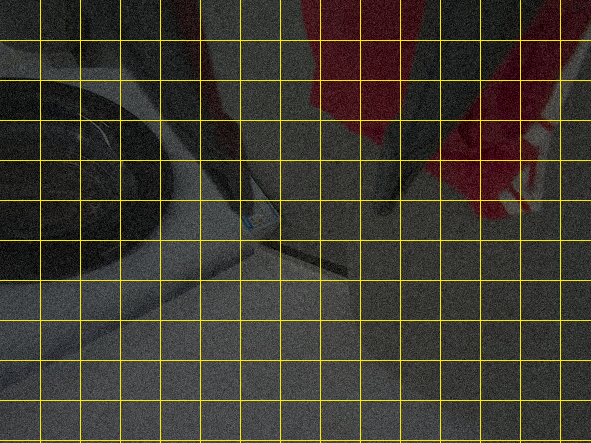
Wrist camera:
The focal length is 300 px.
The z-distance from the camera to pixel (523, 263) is 18 centimeters.
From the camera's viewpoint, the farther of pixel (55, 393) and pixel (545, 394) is pixel (55, 393).
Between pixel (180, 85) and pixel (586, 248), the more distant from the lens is pixel (586, 248).
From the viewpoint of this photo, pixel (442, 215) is 21 centimeters away.
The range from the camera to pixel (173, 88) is 7 centimeters.
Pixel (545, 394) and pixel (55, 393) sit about 75 centimeters from each other.
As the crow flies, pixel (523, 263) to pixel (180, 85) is 21 centimeters.
